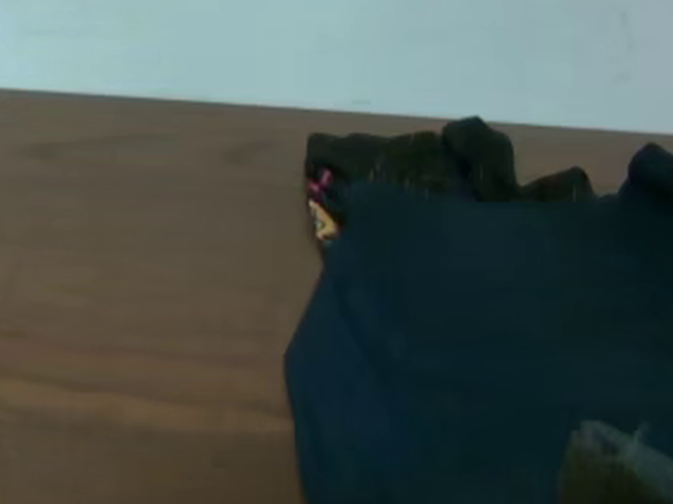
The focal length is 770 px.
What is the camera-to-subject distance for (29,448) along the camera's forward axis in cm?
29.6

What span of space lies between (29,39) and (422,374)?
15.34 inches

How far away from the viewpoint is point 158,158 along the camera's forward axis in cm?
51.0

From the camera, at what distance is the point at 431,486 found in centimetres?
30.1

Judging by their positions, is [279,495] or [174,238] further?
[174,238]

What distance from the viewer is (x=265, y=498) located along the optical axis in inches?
11.83

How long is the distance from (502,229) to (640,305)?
77 mm

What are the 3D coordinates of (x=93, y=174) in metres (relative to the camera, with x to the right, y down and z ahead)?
(-0.156, -0.050, 0.479)

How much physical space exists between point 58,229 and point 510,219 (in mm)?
253

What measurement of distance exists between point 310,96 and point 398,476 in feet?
1.16

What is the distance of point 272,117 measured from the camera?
0.59 meters

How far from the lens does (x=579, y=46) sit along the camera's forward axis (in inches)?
23.16

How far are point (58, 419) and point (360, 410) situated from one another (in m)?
0.13

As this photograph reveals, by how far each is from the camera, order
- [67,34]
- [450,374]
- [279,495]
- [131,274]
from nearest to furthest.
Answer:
1. [279,495]
2. [450,374]
3. [131,274]
4. [67,34]

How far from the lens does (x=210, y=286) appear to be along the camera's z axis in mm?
403

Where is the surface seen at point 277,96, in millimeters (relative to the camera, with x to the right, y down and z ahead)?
(-46, -119, 588)

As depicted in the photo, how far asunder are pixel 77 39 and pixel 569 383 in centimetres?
40.6

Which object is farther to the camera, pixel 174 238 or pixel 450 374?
pixel 174 238

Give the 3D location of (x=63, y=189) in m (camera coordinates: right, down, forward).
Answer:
(-0.170, -0.039, 0.459)

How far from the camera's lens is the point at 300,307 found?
403 millimetres

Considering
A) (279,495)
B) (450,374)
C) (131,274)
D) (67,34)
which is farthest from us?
(67,34)

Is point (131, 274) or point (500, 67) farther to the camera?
point (500, 67)

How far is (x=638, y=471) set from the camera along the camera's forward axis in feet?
0.30
